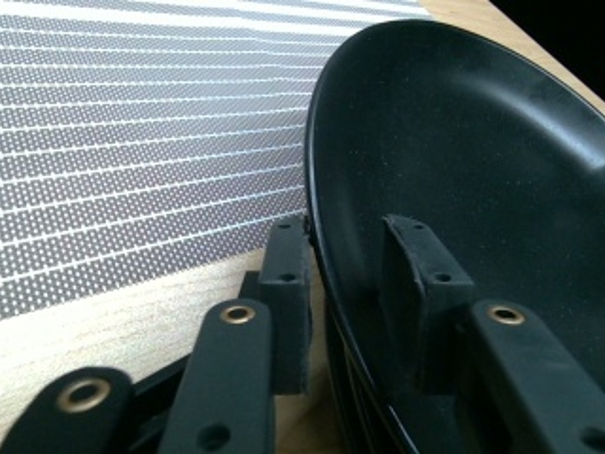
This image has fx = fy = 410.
[request] Does the spot at pixel (424, 301) or the spot at pixel (528, 133) sit farther from the camera? Tell me briefly.
[reply] The spot at pixel (528, 133).
[request] Does the spot at pixel (116, 70) or the spot at pixel (414, 250) sit farther from the camera? Tell me briefly.
[reply] The spot at pixel (116, 70).
[request] Does the plate seen at (490, 161) or the spot at pixel (399, 248) sit farther from the camera? Tell me briefly.
[reply] The plate seen at (490, 161).
[request] Does the spot at pixel (492, 171) or the spot at pixel (55, 216) sit farther from the camera? Tell me briefly.
[reply] The spot at pixel (492, 171).
[request] how far the plate seen at (490, 161) from the spot at pixel (55, 216)
I need it in inches. Answer in a sentence.
[reply] I get 7.2 in.
